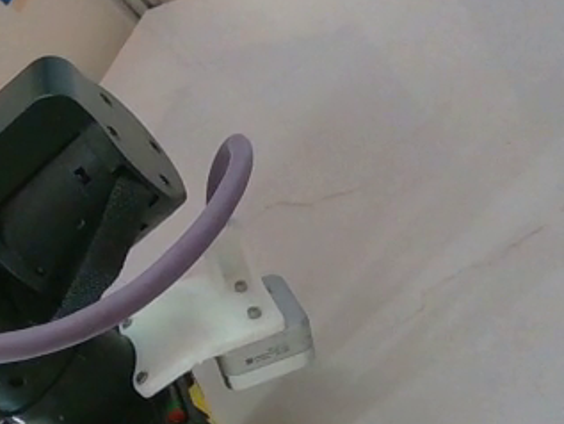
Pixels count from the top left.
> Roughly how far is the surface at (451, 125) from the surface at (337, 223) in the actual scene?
Close to 3.4 inches.
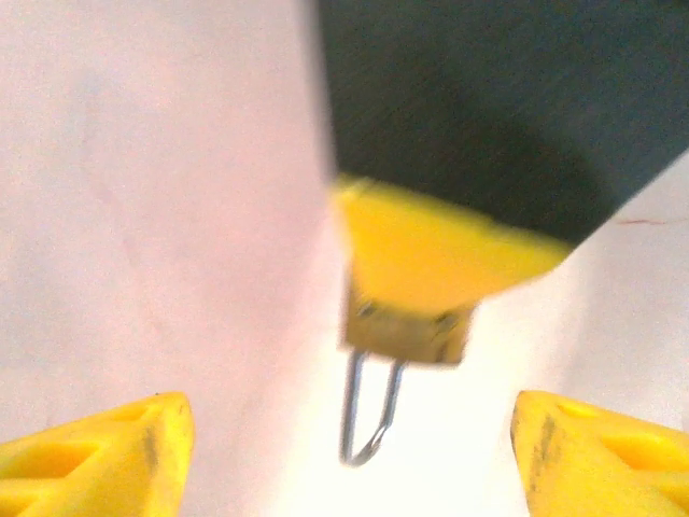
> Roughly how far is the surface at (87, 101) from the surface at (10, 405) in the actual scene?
Close to 9.2 inches.
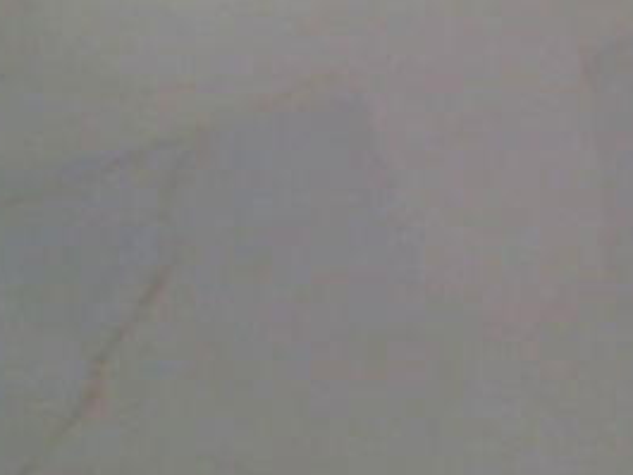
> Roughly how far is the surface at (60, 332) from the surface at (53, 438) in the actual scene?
Close to 1.4 inches.
